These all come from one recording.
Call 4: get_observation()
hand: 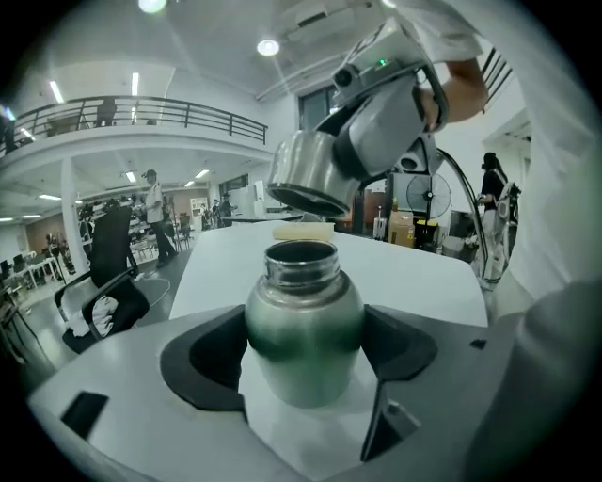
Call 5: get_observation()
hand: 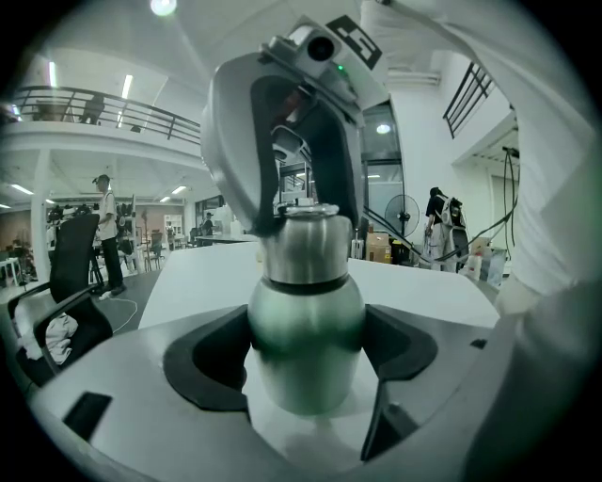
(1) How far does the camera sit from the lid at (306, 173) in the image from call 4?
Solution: 5.5 centimeters or so.
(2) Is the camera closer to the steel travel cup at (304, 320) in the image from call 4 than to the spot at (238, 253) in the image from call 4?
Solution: Yes.
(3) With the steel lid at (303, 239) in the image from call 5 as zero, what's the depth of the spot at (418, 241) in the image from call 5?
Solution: Close to 224.1 centimeters.
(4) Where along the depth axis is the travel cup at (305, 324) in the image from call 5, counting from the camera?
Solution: Estimated at 6.4 centimeters.
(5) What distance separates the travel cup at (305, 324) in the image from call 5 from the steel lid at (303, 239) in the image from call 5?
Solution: roughly 4.2 centimeters
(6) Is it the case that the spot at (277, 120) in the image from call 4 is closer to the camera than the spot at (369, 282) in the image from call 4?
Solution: No.
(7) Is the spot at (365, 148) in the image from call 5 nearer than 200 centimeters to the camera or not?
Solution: No.
